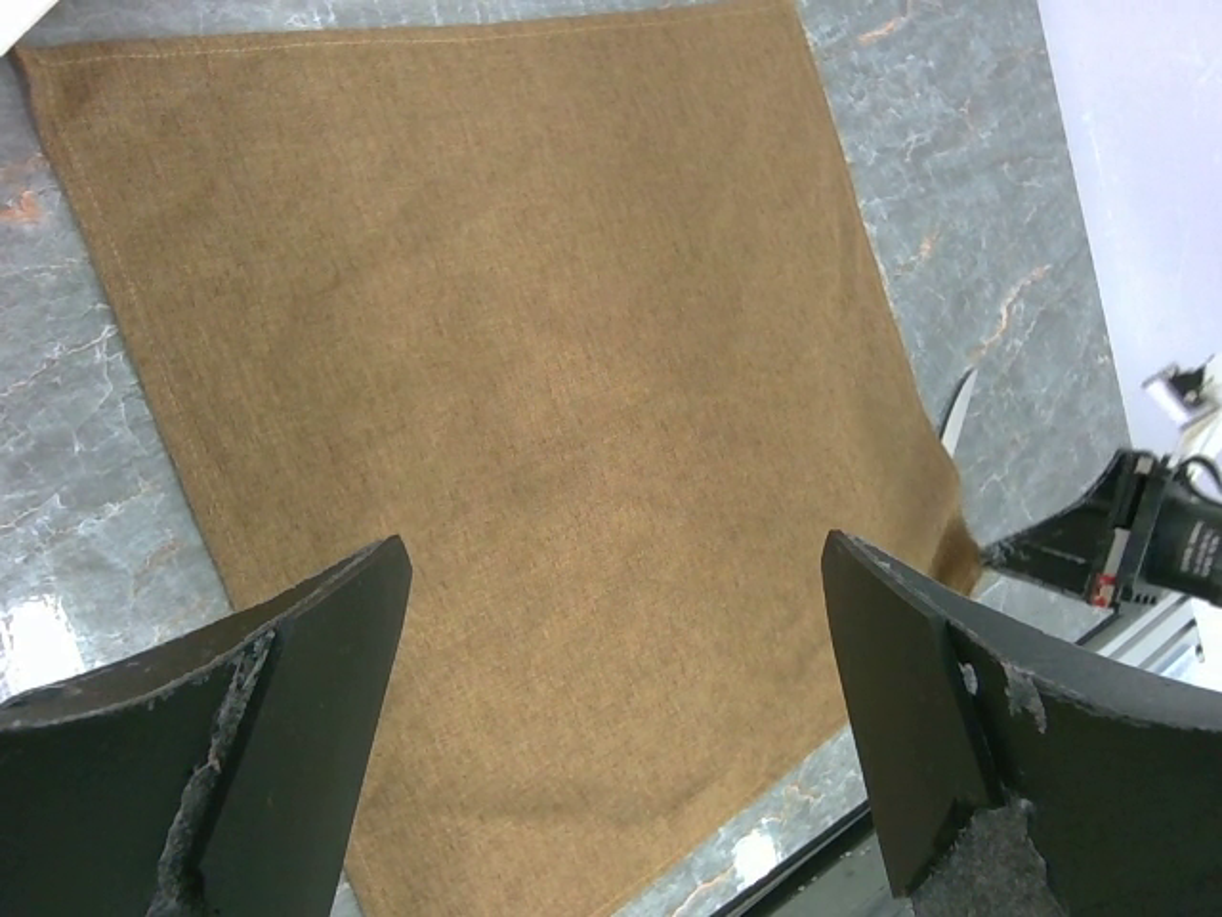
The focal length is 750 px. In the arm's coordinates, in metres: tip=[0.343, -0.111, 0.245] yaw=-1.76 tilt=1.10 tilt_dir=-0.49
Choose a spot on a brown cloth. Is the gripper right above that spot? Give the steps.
Brown cloth: pixel (516, 297)
Spot straight below the gripper: (366, 563)
Gap right in the picture ≈ 0.071 m
Gap up in the picture ≈ 0.142 m
Picture right, in the arm's axes = (cos(yaw), sin(yaw)) = (cos(-1.76), sin(-1.76)) = (-0.188, -0.982)
Picture up, in the arm's axes = (-sin(yaw), cos(yaw)) = (0.982, -0.188)
Move = gap right × picture right + gap up × picture up = 0.071 × (-0.188, -0.982) + 0.142 × (0.982, -0.188) = (0.126, -0.096) m
Goal = tip + move = (0.343, -0.111) + (0.126, -0.096) = (0.469, -0.207) m
Distance to move = √(0.126² + (-0.096)²) = 0.158 m
Lined up (within 0.02 m)? 0.158 ≥ 0.02, so no
